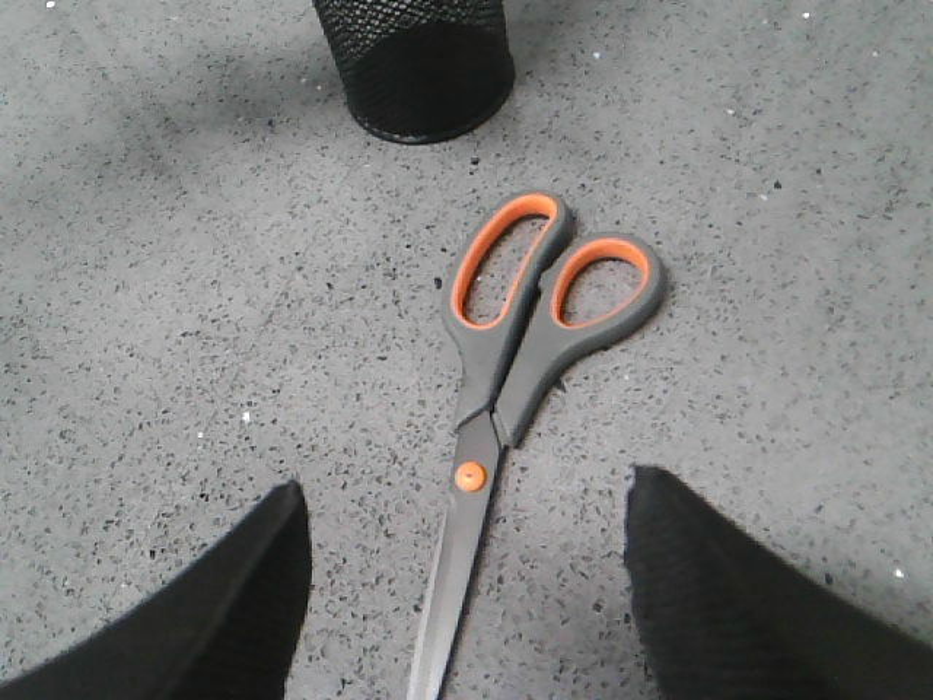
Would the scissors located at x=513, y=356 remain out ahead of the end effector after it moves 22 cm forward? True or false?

False

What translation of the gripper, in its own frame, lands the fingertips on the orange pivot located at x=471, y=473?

You'd move 0.1 cm to the right, 5.4 cm down and 10.5 cm forward.

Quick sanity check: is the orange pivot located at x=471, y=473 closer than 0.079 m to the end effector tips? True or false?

False

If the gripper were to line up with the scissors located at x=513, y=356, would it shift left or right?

Hmm, right.

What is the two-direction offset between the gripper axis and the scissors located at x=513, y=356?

The in-plane displacement from the gripper axis to the scissors located at x=513, y=356 amounts to 1.7 cm to the right and 2.7 cm down.

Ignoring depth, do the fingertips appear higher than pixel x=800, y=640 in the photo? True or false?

True.

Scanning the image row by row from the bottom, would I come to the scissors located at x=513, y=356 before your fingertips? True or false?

False.

